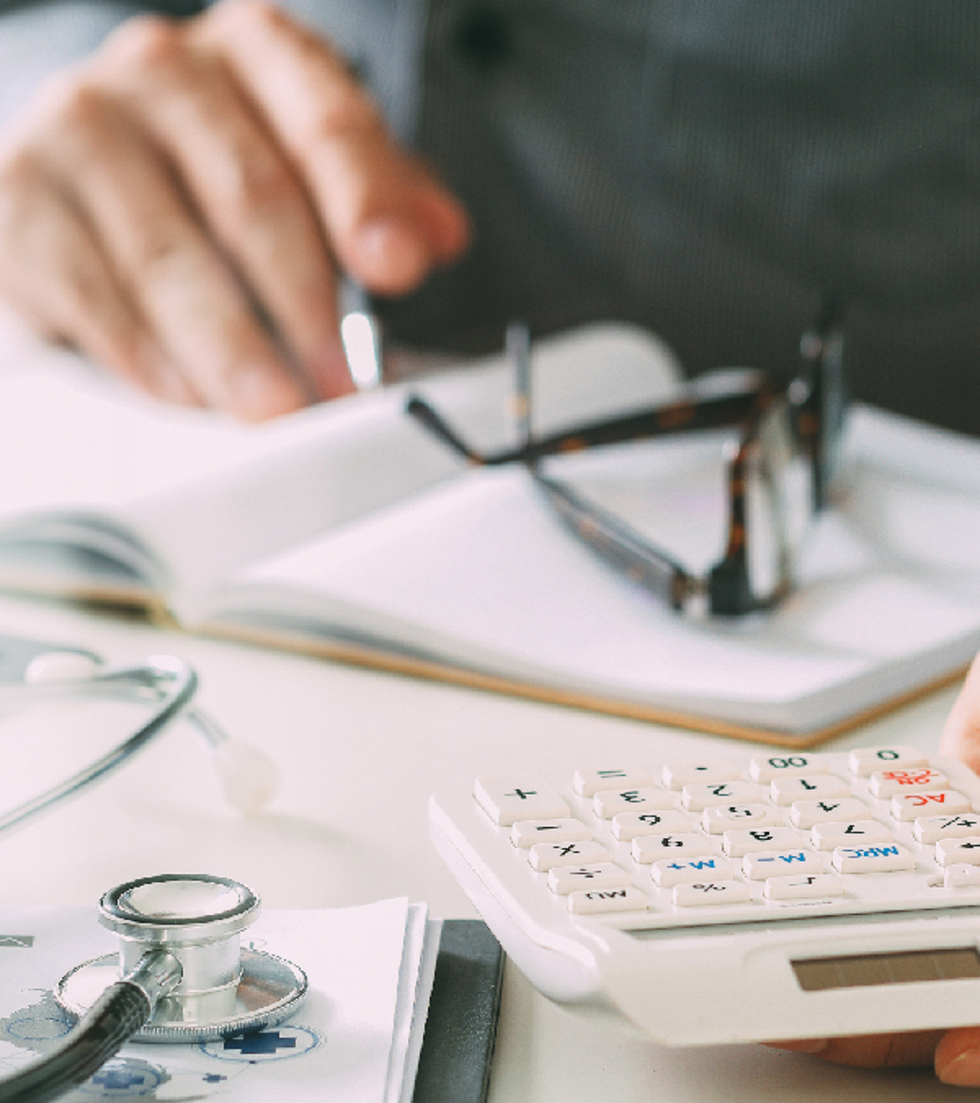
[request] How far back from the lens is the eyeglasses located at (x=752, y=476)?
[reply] 61.1 centimeters
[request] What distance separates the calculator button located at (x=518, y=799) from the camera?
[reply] 41.4 centimeters
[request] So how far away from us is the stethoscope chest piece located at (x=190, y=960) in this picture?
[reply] 38.3 centimeters
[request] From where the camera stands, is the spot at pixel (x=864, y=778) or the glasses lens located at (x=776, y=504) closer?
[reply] the spot at pixel (x=864, y=778)
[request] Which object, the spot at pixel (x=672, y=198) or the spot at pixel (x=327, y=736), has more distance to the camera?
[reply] the spot at pixel (x=672, y=198)
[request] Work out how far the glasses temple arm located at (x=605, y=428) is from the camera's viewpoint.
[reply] 64.9 centimeters
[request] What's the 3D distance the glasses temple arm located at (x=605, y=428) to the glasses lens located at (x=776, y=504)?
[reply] 7.1 centimeters
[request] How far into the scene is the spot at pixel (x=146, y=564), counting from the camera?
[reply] 56.8 centimeters
